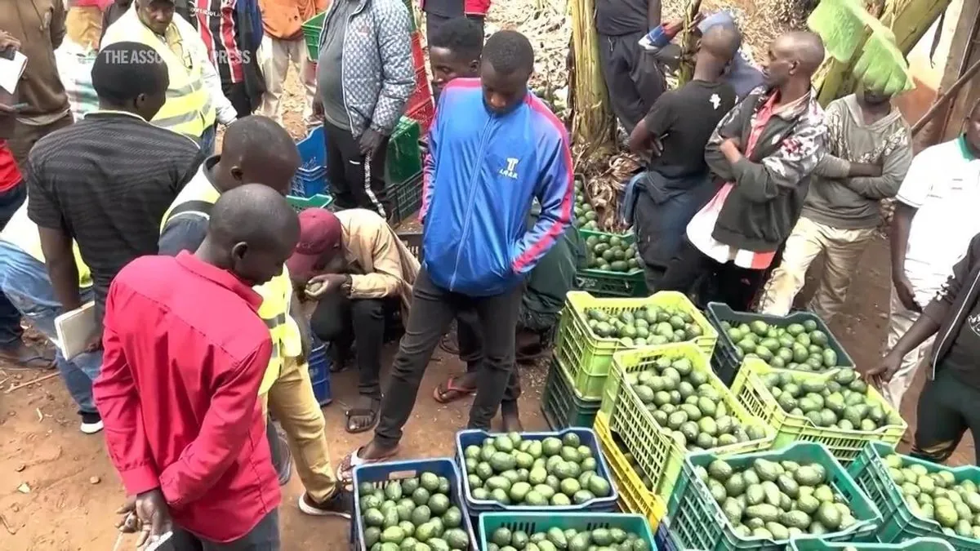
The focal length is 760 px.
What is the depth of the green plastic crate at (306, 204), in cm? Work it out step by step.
Endpoints: (288, 201), (332, 199)
Actual span ≈ 31.1 cm
Span in the image = √((332 − 288)² + (201 − 199)²) = 44 px
Depth = focal length × actual span ÷ span in the image = 760 × 31.1 ÷ 44 = 537.2 cm
